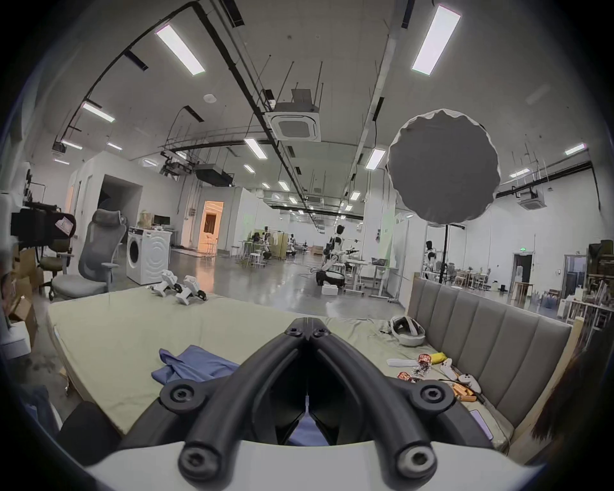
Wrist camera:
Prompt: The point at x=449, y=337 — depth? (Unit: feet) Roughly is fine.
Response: about 2 feet

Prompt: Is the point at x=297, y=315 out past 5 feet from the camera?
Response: nope

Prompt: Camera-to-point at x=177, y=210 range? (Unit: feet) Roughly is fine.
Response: about 22 feet

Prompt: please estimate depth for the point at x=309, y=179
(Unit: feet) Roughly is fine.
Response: about 27 feet

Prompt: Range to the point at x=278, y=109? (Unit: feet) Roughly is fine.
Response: about 9 feet

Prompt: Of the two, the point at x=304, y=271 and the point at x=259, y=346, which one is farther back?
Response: the point at x=304, y=271

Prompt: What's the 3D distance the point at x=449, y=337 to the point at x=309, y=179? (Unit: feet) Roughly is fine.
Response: about 28 feet

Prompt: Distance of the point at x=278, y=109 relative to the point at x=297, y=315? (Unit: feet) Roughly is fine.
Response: about 12 feet

